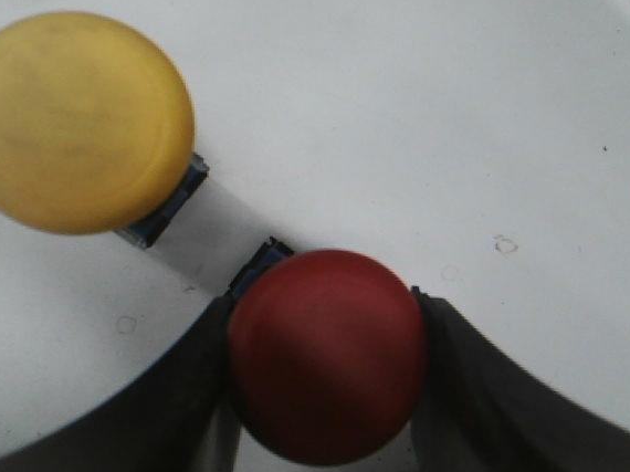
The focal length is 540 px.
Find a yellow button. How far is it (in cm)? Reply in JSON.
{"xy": [82, 113], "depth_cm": 9.0}
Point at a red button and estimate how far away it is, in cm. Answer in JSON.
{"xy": [327, 345], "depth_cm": 9.7}
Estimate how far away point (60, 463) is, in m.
0.063
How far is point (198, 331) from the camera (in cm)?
10.3
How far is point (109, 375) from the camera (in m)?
0.158
